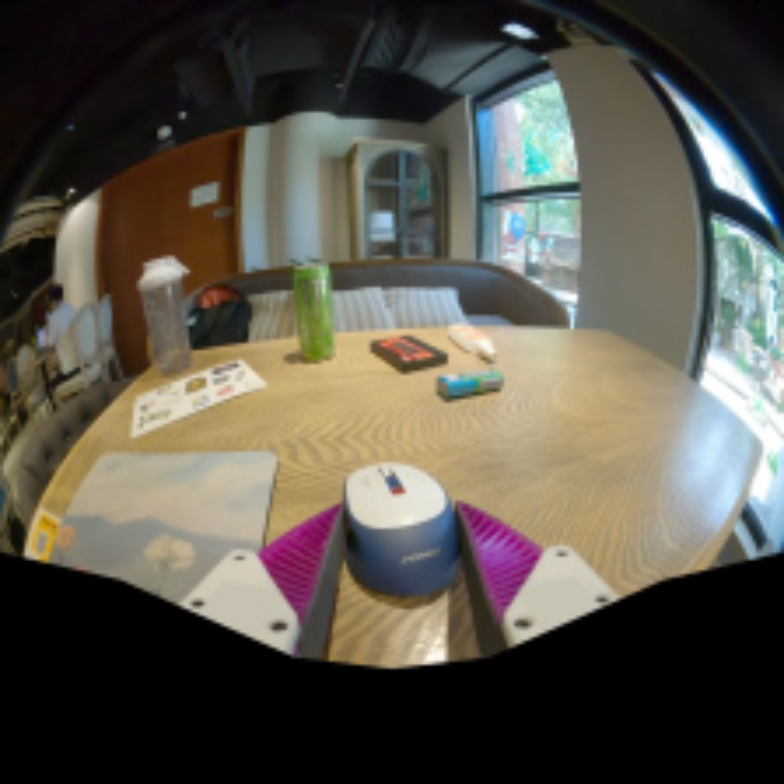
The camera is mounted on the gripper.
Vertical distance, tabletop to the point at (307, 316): 0.07 m.
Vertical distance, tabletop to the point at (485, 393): 0.00 m.
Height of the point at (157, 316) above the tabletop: 0.11 m.
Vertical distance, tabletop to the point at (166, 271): 0.19 m.
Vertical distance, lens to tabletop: 0.18 m.
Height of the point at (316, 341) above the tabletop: 0.03 m.
